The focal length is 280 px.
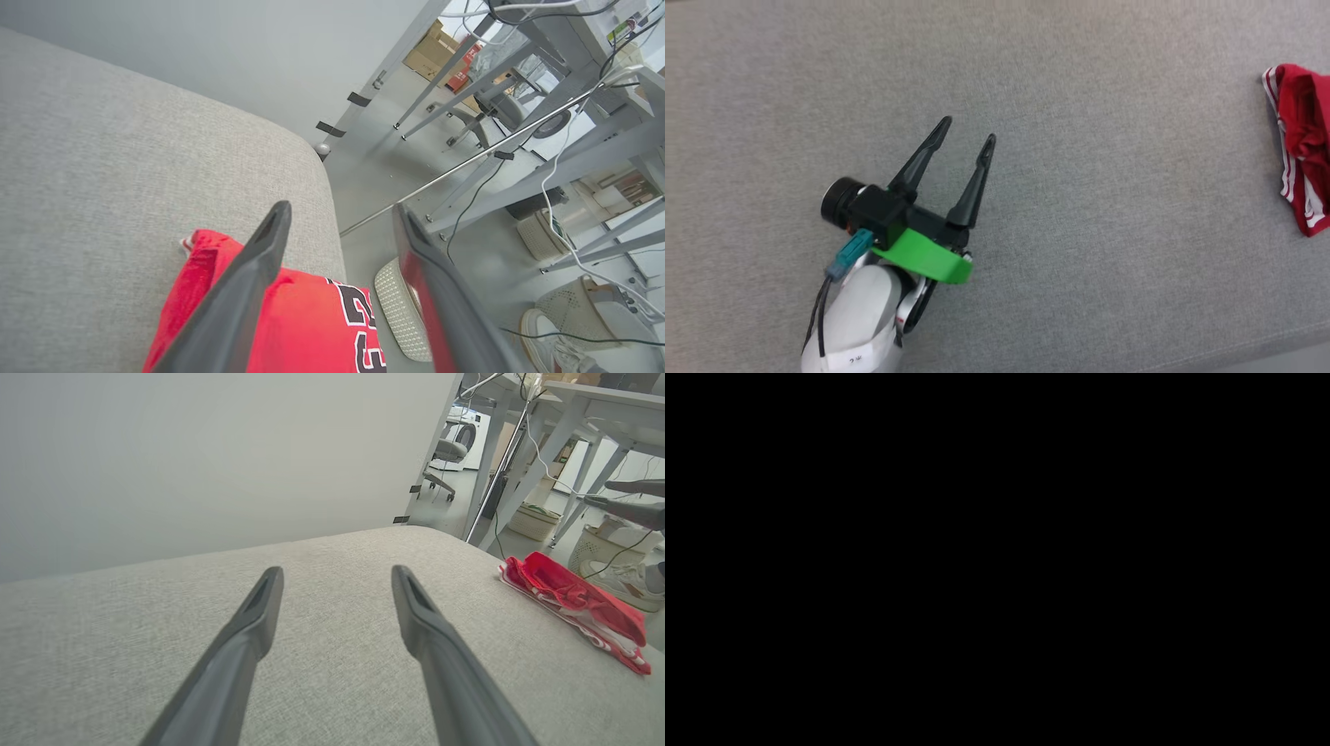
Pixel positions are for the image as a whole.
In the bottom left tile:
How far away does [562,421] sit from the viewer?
89.4 cm

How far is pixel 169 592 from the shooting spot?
24.2 cm

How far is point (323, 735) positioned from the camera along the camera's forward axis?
160 millimetres

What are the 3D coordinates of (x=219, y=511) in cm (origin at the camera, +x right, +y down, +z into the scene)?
(-21.0, -9.1, 50.6)

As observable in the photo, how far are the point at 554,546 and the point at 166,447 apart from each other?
7.493ft

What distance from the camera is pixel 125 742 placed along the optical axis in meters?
0.134

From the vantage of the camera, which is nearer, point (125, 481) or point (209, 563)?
point (209, 563)

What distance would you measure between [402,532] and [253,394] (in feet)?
1.160

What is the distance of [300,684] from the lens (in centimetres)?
18.6

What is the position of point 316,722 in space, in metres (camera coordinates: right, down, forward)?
(-0.009, 0.098, 0.166)

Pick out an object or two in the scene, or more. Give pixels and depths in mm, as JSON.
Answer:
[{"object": "pale wall", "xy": [192, 447], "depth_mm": 426}, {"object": "garment", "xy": [581, 605], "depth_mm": 333}]

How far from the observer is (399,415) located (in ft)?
1.988

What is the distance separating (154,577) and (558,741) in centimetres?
36.0

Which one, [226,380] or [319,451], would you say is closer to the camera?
[226,380]

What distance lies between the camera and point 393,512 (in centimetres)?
77.3

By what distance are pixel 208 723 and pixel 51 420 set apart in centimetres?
47.7

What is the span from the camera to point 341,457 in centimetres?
58.2

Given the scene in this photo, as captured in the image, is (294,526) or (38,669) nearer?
(38,669)
